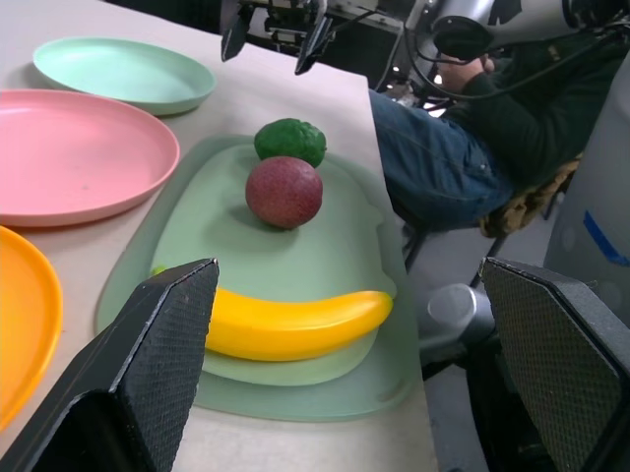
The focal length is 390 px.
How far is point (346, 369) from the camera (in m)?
0.231
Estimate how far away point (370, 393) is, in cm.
22.5
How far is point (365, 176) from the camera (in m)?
0.432
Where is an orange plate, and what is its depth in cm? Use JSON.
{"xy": [31, 312], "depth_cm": 20.0}
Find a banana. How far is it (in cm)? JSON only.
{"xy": [250, 328], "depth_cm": 20.5}
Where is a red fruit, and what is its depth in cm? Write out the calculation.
Position in the image: (283, 189)
Opposite edges: (246, 192), (322, 192)
Span in the image = 322 - 246 = 76 px
Actual span ≈ 6.0 cm
Distance from the camera = focal length * actual span / span in the image = 390 * 6.0 / 76 = 30.8 cm
